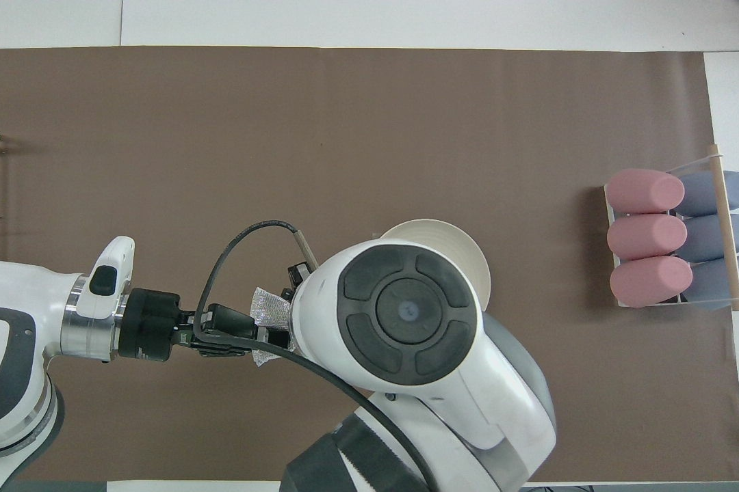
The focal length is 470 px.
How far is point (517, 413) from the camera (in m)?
0.250
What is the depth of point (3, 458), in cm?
46.0
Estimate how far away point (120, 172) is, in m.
0.873
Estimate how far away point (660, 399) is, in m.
0.824
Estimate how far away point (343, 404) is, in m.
0.825
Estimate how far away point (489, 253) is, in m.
0.848
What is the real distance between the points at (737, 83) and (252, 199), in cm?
94.6
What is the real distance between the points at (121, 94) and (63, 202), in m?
0.230
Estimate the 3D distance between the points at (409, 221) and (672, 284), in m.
0.403
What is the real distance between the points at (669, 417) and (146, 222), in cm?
99.3
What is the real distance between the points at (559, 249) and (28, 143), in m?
1.004
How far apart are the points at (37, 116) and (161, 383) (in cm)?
55.3
